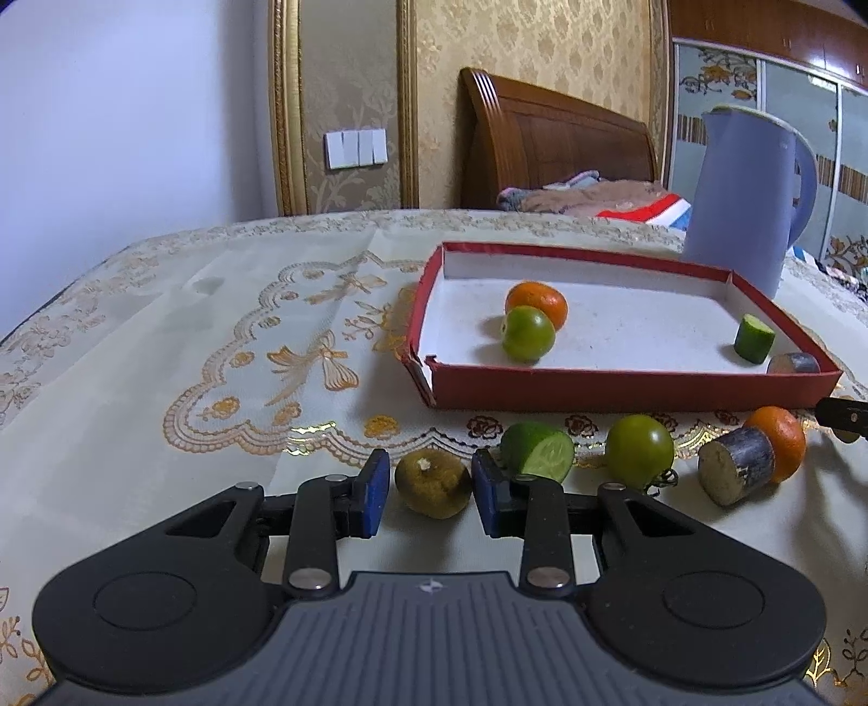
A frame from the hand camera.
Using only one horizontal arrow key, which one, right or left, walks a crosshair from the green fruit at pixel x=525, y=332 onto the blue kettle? right
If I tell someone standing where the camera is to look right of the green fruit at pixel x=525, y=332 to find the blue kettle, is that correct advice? yes
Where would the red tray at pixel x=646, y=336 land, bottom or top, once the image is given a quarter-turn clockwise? bottom
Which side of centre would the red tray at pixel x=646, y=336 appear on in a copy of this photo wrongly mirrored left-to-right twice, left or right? right
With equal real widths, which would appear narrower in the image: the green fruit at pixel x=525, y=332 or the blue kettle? the blue kettle
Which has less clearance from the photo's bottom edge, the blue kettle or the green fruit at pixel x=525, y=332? the green fruit
